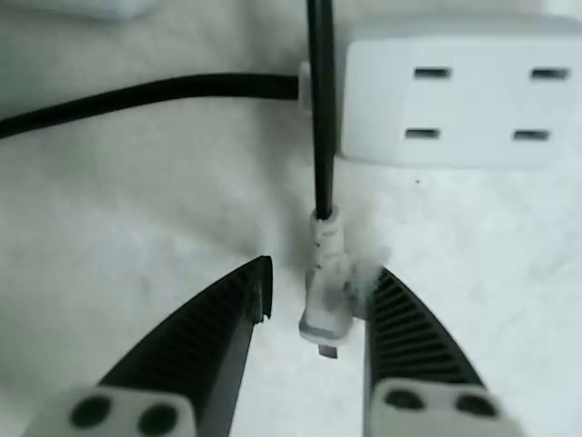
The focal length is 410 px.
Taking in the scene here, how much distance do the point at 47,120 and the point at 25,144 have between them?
0.046 ft

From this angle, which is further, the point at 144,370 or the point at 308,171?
the point at 308,171

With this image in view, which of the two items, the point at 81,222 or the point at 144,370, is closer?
the point at 144,370

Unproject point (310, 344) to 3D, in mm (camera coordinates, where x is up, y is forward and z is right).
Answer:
(-43, 140, 4)

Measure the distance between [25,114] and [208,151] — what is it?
0.145 ft

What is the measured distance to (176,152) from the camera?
107 mm

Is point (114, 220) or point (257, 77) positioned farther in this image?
point (114, 220)

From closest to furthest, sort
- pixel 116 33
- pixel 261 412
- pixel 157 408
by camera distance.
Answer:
pixel 157 408 → pixel 116 33 → pixel 261 412

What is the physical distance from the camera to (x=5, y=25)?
0.093m

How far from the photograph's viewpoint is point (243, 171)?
109 mm

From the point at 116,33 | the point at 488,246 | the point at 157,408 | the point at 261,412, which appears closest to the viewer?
the point at 157,408

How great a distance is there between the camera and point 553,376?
0.142 metres

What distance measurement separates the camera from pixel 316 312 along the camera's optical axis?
111 millimetres

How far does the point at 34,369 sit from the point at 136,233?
80 mm

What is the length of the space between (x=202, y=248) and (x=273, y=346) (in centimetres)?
4.4

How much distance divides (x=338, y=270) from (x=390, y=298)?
1.6cm

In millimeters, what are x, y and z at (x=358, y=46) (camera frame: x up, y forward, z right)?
(31, 74, 11)

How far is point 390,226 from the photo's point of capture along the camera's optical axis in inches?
4.54

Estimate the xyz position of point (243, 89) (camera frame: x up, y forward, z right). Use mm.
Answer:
(29, 92, -13)

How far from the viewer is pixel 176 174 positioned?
0.110 m

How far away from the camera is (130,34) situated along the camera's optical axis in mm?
93

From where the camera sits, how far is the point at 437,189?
10.9 centimetres

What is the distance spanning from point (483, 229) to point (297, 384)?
8.5 centimetres
